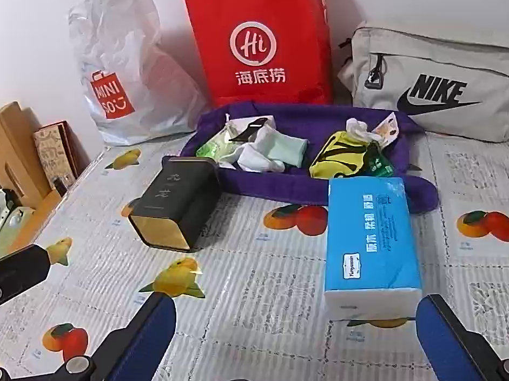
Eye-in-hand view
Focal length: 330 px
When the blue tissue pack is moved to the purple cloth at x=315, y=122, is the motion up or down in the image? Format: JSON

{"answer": "up"}

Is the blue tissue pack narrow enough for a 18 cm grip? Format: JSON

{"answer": true}

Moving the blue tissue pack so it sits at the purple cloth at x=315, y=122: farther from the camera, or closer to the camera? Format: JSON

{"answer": "farther"}

